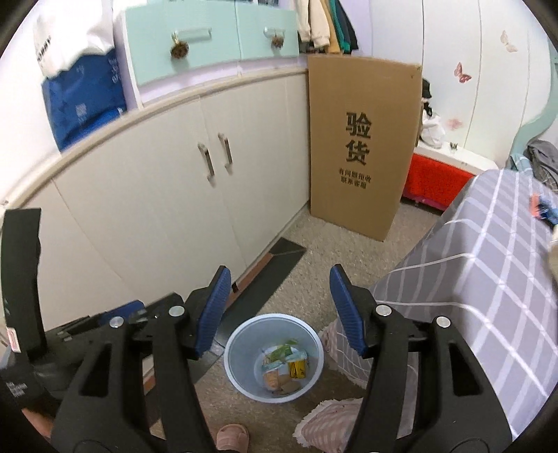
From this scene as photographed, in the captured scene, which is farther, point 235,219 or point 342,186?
point 342,186

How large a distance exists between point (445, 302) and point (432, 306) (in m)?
0.02

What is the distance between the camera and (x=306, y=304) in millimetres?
808

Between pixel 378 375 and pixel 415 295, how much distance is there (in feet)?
0.47

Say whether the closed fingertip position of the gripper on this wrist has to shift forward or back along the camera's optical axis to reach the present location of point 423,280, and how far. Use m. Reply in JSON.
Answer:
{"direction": "forward", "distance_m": 0.021}

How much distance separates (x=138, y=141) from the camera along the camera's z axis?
352mm

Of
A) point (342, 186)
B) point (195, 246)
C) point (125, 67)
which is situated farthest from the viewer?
point (342, 186)

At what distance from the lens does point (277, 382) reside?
1.763 feet

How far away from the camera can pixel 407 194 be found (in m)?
1.14

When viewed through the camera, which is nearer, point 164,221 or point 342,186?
point 164,221

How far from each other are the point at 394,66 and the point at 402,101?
0.13m

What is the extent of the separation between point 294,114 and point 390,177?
0.47 metres

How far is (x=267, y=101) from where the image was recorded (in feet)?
2.07

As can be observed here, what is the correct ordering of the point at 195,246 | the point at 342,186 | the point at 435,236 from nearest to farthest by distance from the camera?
the point at 435,236
the point at 195,246
the point at 342,186

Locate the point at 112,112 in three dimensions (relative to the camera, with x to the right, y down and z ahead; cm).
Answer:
(-43.3, -26.6, 37.8)

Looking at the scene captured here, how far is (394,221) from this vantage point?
110.0 centimetres

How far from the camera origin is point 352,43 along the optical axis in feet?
2.64

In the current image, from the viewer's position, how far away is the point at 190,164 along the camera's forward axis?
0.49 metres

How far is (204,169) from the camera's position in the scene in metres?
0.53

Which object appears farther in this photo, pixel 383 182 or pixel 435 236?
pixel 383 182

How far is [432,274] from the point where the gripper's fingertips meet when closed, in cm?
12.4

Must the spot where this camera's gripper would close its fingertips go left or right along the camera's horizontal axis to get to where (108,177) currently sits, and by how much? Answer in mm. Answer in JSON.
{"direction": "left", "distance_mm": 338}

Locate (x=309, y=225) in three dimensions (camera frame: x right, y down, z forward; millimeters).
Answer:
(152, 54, 1137)

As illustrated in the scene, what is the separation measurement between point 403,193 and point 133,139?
1322 millimetres

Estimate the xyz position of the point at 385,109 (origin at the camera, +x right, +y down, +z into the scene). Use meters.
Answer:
(0.378, -0.380, 0.644)

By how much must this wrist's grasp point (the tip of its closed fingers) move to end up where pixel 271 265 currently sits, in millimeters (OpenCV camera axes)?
(-44, 193, 842)

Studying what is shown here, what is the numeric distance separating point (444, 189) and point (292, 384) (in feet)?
3.98
